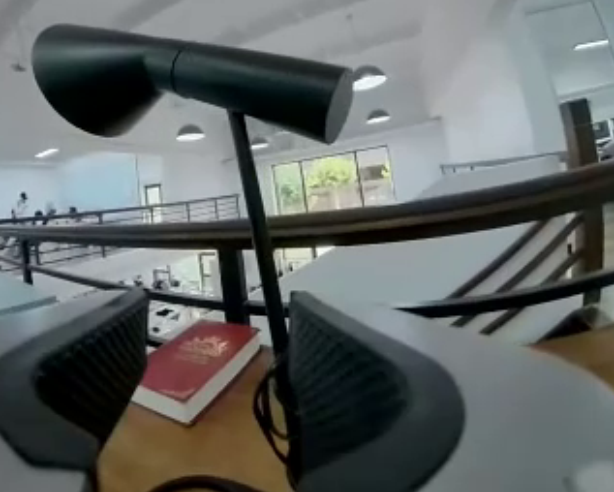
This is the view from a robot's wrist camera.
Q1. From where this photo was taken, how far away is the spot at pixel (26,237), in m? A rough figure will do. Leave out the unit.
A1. 1.08

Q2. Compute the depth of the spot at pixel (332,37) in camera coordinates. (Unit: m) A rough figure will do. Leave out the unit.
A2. 3.94

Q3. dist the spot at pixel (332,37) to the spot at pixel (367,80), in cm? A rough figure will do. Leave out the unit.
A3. 153

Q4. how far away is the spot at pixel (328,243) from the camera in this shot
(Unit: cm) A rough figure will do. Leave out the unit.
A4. 70

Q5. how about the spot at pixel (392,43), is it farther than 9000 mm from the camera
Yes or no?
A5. no

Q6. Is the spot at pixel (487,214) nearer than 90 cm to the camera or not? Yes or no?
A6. yes

